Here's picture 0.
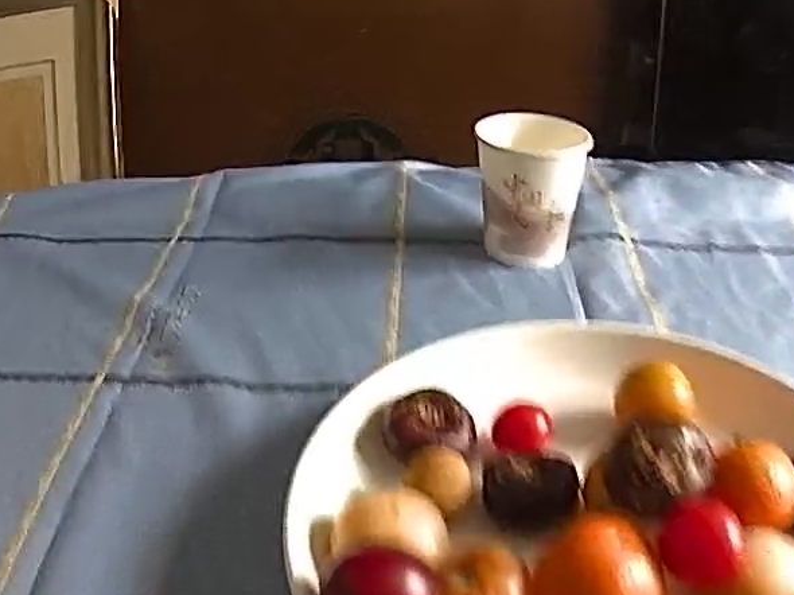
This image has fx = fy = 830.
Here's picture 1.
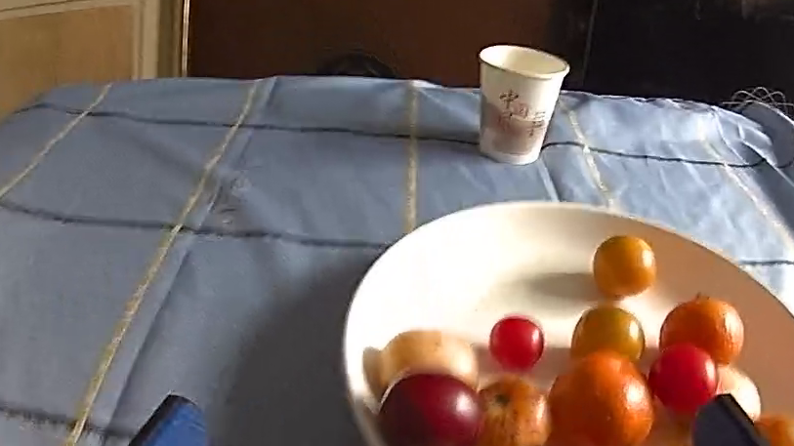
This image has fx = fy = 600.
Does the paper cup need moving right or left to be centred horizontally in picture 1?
left
